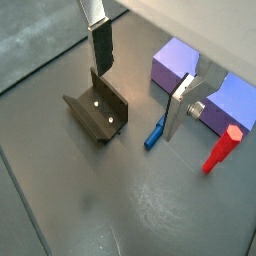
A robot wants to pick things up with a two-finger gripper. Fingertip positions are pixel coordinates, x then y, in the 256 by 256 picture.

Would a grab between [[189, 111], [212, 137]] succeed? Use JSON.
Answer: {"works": false, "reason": "misses"}

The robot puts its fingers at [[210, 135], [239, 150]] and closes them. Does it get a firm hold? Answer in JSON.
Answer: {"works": true}

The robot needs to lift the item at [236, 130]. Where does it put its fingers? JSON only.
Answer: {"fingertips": [[212, 134], [236, 159]]}

